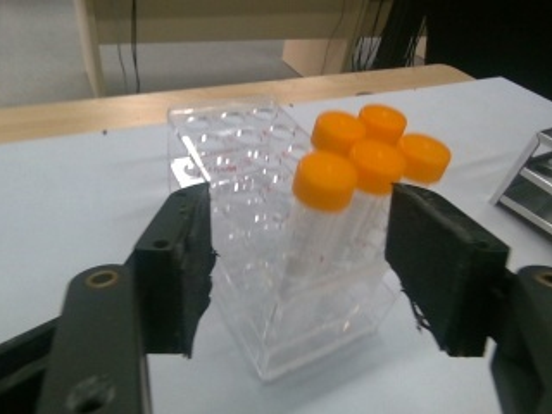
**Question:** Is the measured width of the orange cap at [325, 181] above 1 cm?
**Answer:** Yes

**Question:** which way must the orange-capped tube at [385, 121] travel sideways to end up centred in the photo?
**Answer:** Left

